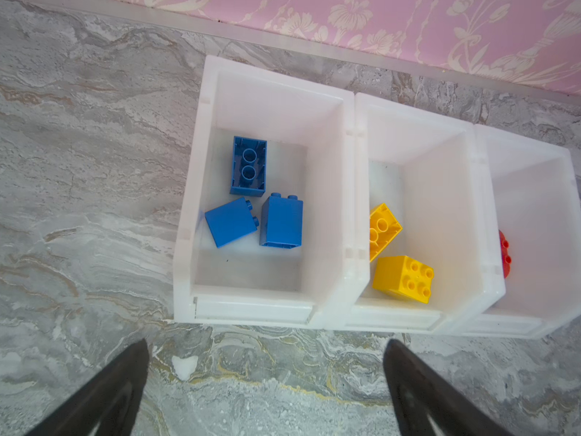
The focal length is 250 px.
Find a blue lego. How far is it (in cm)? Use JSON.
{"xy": [281, 211], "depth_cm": 21.5}
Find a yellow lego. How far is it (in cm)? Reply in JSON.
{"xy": [403, 276], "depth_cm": 22.1}
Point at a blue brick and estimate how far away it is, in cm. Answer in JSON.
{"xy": [231, 221], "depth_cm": 22.0}
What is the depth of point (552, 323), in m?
0.238
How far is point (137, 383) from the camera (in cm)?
8.8
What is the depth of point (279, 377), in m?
0.221
